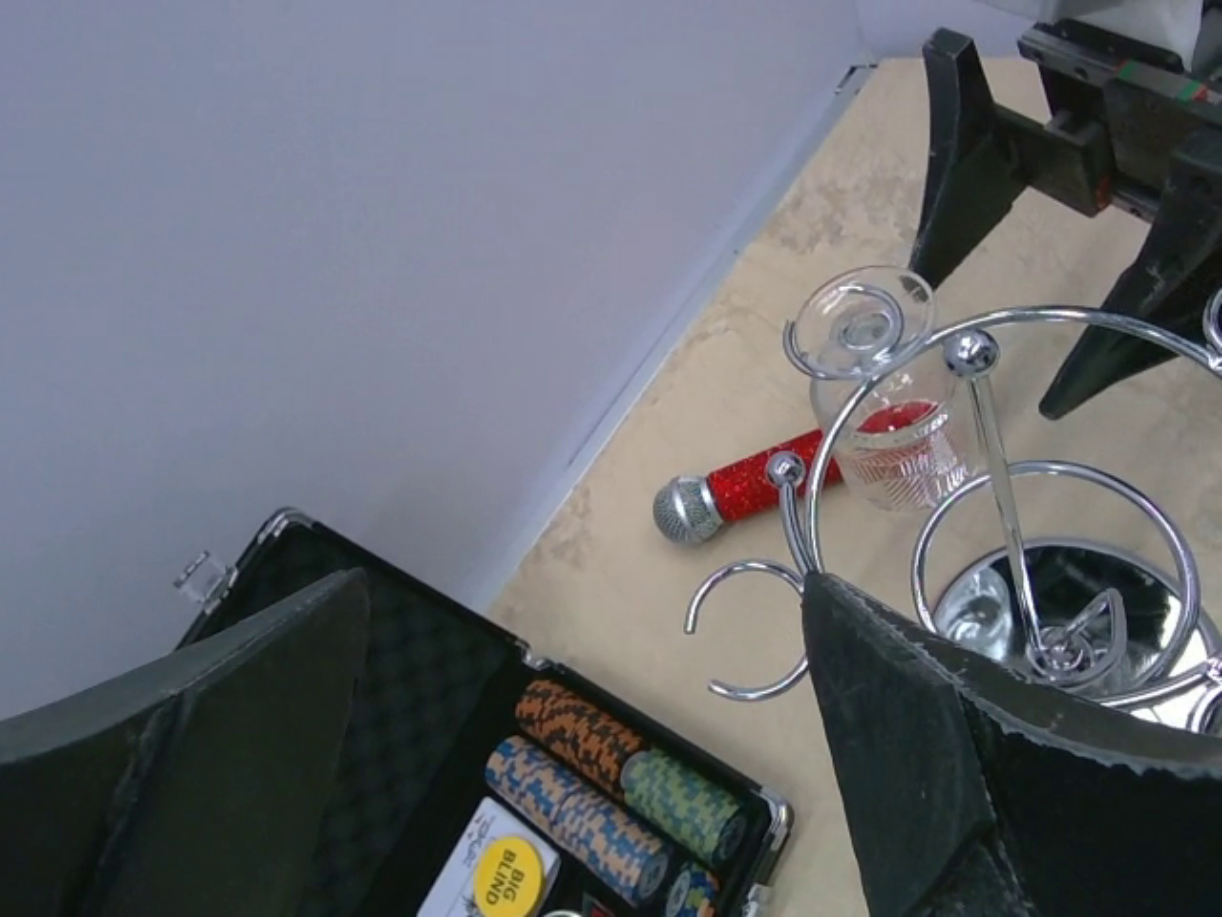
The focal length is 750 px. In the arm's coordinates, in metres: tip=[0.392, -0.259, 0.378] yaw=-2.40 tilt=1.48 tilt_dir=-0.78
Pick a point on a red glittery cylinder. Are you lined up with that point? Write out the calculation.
Red glittery cylinder: at (739, 488)
Where the gripper would land, going straight down: (917, 846)
Error right in the image: about -0.064 m
Error up in the image: about 0.229 m
Image right, in the arm's axes = (cos(yaw), sin(yaw)) = (cos(-2.40), sin(-2.40)) = (-0.737, -0.675)
Image up, in the arm's axes = (-sin(yaw), cos(yaw)) = (0.675, -0.737)
Move = error right * image right + error up * image up = -0.064 * (-0.737, -0.675) + 0.229 * (0.675, -0.737) = (0.202, -0.126) m
Goal = tip + move = (0.392, -0.259) + (0.202, -0.126) = (0.594, -0.385) m
Length of the move = sqrt(0.202^2 + (-0.126)^2) = 0.238 m
Lined up (within 0.02 m)? 0.238 >= 0.02, so no
